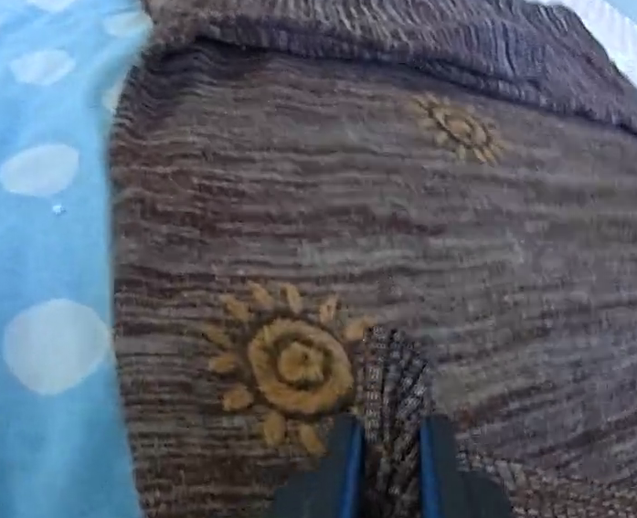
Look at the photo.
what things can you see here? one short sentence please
a brown knit garment with sun designs, a light blue cloth with white spots, and the dark jaws of a gripper.
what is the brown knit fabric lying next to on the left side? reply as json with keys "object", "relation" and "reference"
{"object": "brown knit fabric", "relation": "next to", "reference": "light blue cloth with white spots"}
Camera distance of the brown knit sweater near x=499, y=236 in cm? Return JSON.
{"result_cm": 20.8}
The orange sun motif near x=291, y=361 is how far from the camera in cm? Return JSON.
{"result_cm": 14.8}
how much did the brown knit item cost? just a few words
can't tell from a photo
